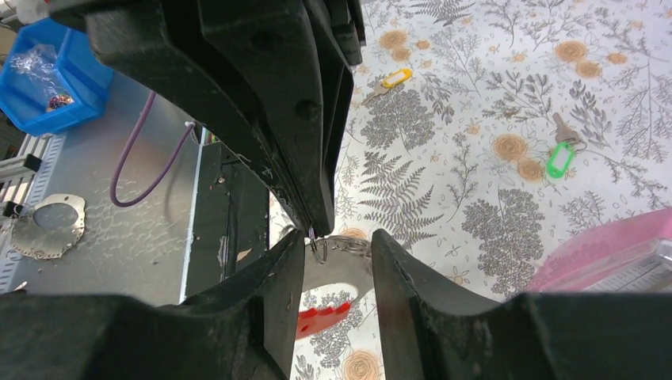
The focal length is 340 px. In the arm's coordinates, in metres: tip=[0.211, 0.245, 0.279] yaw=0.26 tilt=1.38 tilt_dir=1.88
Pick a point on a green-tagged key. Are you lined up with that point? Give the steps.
Green-tagged key: pixel (563, 153)
Where the gripper would land if lowered straight down: (402, 323)
Gap right in the image ≈ 0.213 m
Gap up in the image ≈ 0.186 m
Image right, in the arm's axes = (cos(yaw), sin(yaw)) = (cos(0.26), sin(0.26)) = (0.966, 0.257)
Image up, in the arm's axes = (-sin(yaw), cos(yaw)) = (-0.257, 0.966)
Move = gap right · image right + gap up · image up = 0.213 · (0.966, 0.257) + 0.186 · (-0.257, 0.966) = (0.158, 0.234) m
Goal = tip + move = (0.211, 0.245) + (0.158, 0.234) = (0.369, 0.479) m
Distance to move = √(0.158² + 0.234²) = 0.282 m
Lined up (within 0.02 m)? 0.282 ≥ 0.02, so no
